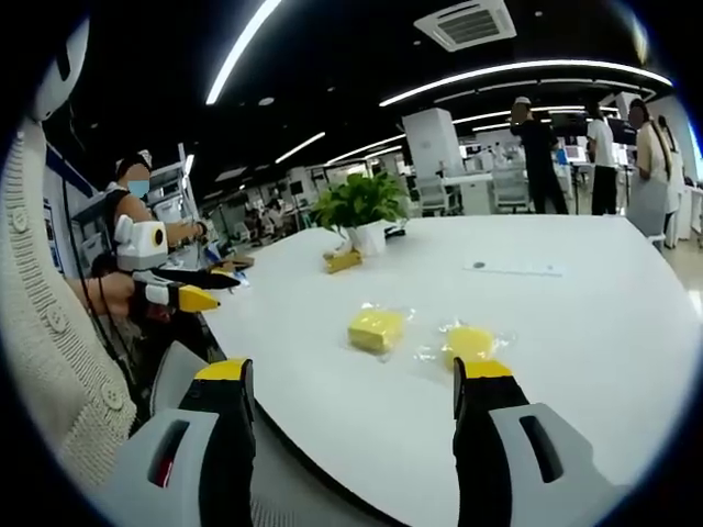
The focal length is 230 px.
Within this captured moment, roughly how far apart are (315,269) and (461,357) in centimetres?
74.1

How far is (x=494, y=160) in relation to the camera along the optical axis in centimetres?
449.5

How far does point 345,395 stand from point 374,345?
11.4 centimetres

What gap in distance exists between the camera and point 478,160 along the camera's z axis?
15.621ft

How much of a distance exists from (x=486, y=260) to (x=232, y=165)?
19.544ft

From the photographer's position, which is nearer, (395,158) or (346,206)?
(346,206)

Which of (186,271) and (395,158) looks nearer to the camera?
(186,271)

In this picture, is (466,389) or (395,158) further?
(395,158)

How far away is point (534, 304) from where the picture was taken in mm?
360

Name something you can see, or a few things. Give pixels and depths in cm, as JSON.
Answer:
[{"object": "round block", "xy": [469, 343], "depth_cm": 30.1}, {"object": "square block", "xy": [376, 327], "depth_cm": 41.0}]

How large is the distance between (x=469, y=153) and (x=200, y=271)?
6.513 m

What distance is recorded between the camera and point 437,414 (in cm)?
24.3

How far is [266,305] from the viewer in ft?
2.389

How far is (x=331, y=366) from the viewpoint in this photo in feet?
1.299

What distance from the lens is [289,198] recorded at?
19.840 feet

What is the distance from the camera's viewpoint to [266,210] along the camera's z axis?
5866 mm

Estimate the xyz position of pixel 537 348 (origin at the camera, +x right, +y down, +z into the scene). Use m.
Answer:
(0.298, 0.145, 0.266)

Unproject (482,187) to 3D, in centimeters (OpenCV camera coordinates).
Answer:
(179.5, -100.4, 275.7)
